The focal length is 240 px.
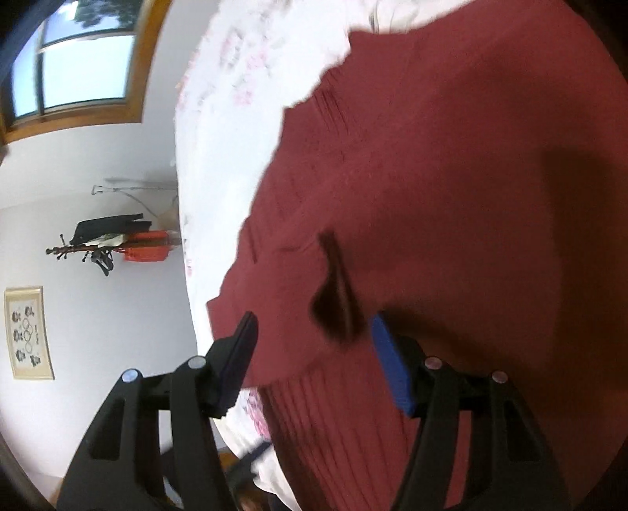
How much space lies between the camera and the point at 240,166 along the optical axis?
35.7 cm

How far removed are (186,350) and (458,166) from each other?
2.430m

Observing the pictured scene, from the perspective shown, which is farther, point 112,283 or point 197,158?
point 112,283

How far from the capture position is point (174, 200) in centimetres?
229.0

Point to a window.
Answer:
[74,59]

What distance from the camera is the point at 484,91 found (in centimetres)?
7.1

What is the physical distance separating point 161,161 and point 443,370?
2.689m

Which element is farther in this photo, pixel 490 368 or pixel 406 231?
pixel 406 231

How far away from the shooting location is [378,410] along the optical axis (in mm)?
140

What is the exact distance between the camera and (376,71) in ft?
0.401

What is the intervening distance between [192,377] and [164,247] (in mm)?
2283

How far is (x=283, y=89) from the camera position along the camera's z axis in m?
0.244

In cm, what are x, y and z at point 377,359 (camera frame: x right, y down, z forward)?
(4.0, 6.5, 14.1)

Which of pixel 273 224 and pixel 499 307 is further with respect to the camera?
pixel 273 224

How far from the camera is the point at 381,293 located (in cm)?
13.7

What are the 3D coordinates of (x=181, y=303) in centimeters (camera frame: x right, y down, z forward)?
(-128.3, 43.9, 203.2)

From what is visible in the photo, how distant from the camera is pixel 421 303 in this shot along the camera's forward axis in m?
0.116

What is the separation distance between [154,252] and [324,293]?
7.341 ft
